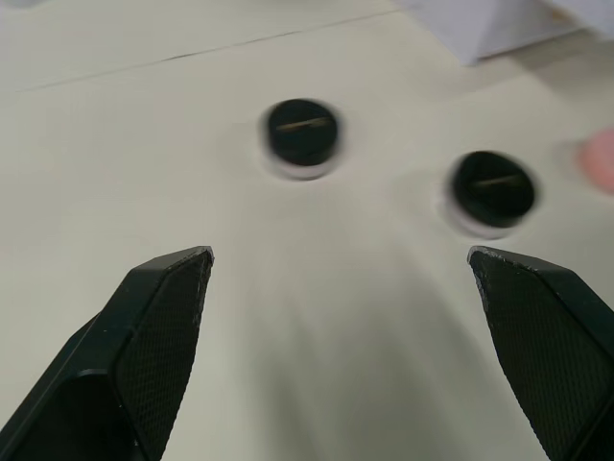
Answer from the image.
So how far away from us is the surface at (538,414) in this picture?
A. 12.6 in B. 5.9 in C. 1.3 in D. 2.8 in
D
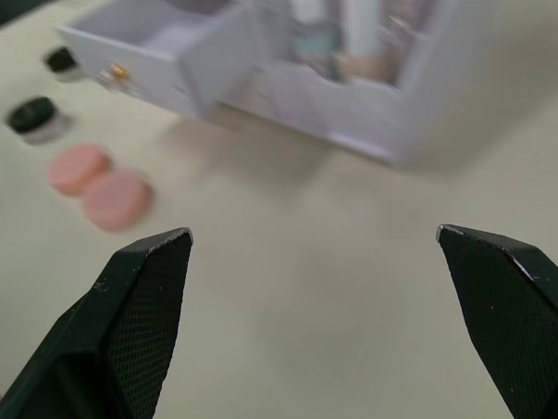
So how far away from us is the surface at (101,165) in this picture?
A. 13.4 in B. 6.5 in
A
